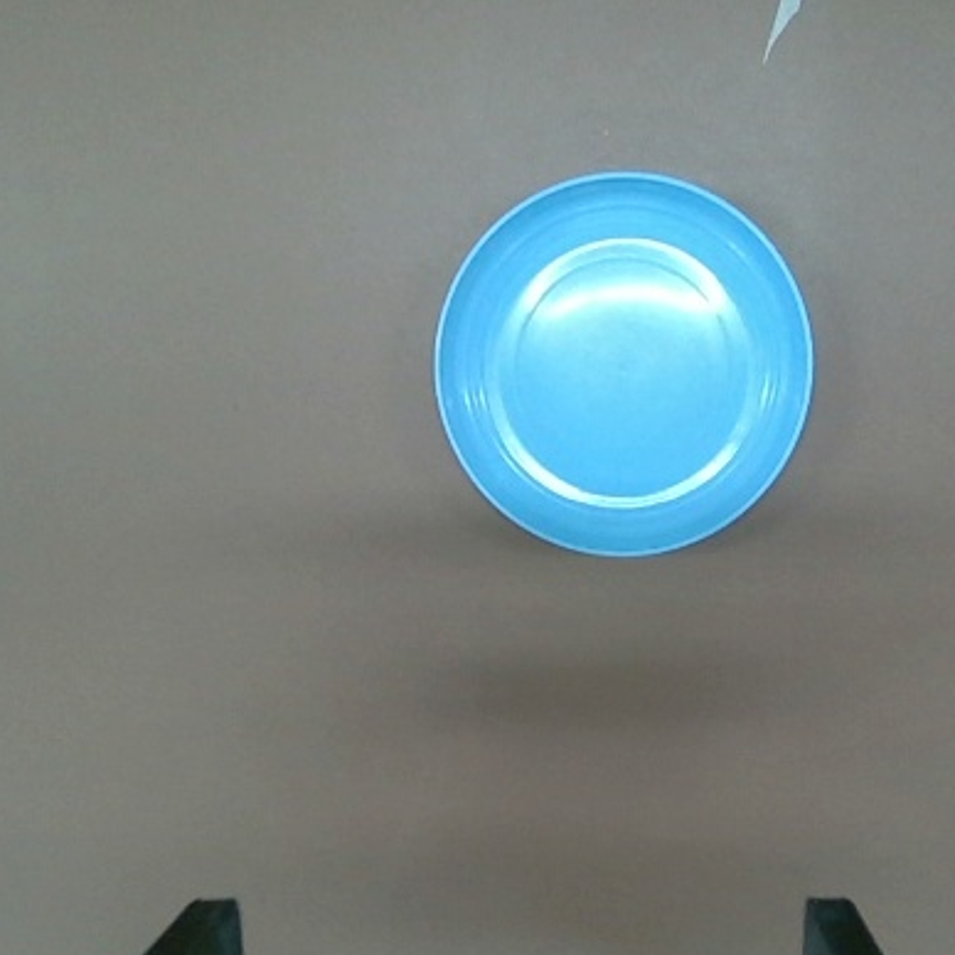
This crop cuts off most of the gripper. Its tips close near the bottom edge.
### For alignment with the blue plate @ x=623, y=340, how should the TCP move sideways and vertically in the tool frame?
30 mm right / 148 mm up

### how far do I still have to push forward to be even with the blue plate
~364 mm

